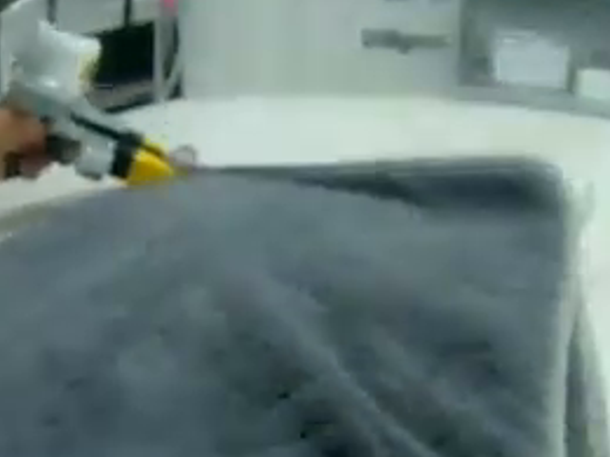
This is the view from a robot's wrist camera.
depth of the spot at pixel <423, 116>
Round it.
The depth at the spot at pixel <423, 116> is 0.83 m.

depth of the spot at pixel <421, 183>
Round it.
The depth at the spot at pixel <421, 183> is 0.31 m.

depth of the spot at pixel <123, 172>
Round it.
The depth at the spot at pixel <123, 172> is 0.43 m.

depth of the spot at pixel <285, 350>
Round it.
The depth at the spot at pixel <285, 350> is 0.18 m.

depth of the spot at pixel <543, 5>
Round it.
The depth at the spot at pixel <543, 5> is 2.31 m.

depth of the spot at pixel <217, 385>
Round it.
The depth at the spot at pixel <217, 385> is 0.17 m.

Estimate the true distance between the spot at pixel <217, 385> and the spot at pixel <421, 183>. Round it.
Going straight from the spot at pixel <217, 385> to the spot at pixel <421, 183> covers 0.19 m.

